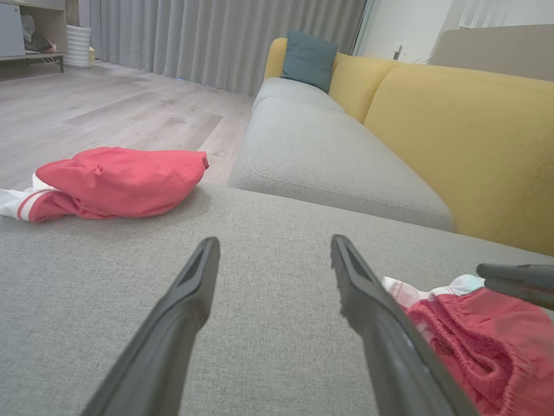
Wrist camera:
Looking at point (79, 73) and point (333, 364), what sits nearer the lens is point (333, 364).
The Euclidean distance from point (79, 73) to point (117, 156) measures 2.990 meters.
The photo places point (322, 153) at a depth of 0.749 meters.
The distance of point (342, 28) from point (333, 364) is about 3.812 meters.
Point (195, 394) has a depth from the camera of 0.178 meters.
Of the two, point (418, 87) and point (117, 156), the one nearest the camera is point (117, 156).
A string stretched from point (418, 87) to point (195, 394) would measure 1.263 meters.
